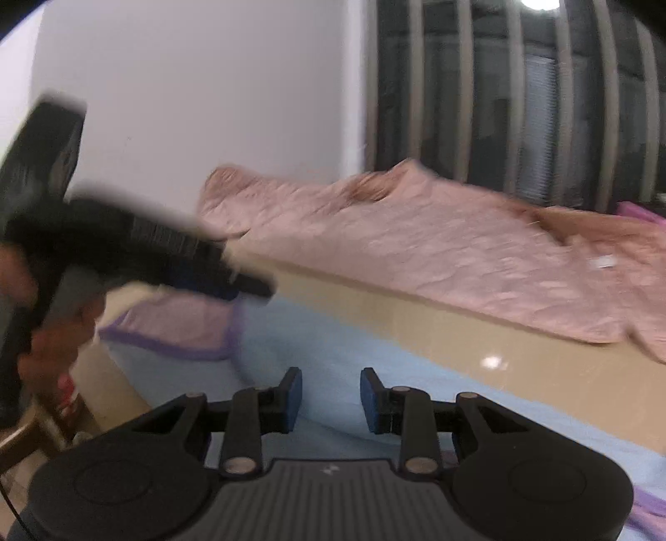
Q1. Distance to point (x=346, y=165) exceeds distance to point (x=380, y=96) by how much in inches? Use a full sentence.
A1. Relative to point (x=380, y=96), point (x=346, y=165) is further back by 7.9 inches.

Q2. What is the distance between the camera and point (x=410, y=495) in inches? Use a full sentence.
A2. In camera coordinates, point (x=410, y=495) has a depth of 1.9 inches.

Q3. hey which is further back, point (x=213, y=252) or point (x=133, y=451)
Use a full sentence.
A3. Between point (x=213, y=252) and point (x=133, y=451), the greater distance from the camera belongs to point (x=213, y=252).

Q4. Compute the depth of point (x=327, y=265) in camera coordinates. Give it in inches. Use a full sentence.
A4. Point (x=327, y=265) has a depth from the camera of 14.1 inches.

